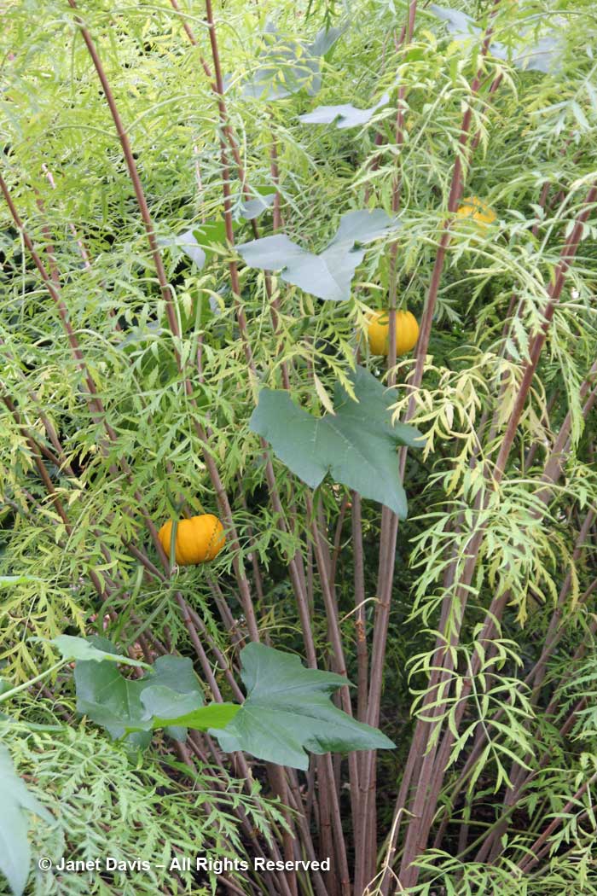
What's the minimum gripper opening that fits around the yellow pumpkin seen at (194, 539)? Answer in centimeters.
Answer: 7.5cm.
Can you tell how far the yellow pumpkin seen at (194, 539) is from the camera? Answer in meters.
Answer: 1.672m.
